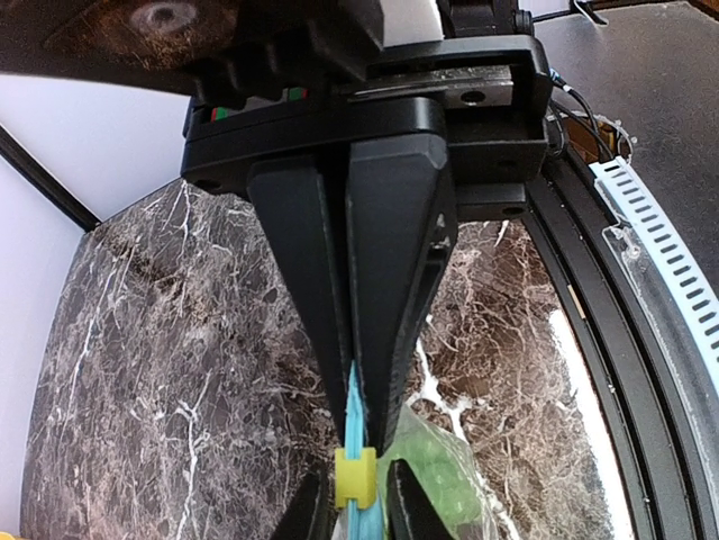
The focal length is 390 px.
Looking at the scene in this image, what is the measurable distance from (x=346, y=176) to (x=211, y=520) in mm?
307

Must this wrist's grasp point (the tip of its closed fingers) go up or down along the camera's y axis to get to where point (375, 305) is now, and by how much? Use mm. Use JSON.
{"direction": "up", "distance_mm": 47}

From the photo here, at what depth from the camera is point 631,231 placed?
0.26 meters

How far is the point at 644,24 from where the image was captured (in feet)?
1.26

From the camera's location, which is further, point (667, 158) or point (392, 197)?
point (667, 158)

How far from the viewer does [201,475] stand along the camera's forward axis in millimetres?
288

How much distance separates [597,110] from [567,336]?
26.4cm

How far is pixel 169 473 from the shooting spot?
299mm

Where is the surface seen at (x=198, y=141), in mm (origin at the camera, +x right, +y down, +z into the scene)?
(-41, -35, 95)

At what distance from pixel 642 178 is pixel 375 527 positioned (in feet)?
1.18

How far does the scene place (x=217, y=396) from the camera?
326 millimetres

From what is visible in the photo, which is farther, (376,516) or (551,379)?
(551,379)

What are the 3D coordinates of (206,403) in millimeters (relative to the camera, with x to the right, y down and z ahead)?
(-133, 122, 326)

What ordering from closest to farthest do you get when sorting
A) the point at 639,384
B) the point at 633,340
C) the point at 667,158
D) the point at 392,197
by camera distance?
the point at 392,197 < the point at 639,384 < the point at 633,340 < the point at 667,158

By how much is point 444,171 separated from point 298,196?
0.107 feet

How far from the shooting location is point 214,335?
1.202 ft

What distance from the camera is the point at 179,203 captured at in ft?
1.75

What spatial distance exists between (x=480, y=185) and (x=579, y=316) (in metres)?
0.19

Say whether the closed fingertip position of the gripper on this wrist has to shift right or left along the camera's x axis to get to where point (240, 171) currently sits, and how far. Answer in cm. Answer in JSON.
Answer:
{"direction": "left", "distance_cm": 3.1}

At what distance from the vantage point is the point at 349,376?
90 mm

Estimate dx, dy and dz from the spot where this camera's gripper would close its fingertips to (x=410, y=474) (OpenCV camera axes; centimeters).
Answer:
(1.1, -0.8, -1.3)

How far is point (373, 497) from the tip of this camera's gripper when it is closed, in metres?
0.01

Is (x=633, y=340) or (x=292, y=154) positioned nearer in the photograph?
(x=292, y=154)

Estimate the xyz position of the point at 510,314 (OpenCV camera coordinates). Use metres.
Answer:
(0.120, 0.032, 0.270)

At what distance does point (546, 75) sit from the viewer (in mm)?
71

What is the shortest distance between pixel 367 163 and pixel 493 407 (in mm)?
219

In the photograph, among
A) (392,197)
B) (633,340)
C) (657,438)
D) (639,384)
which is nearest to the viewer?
(392,197)
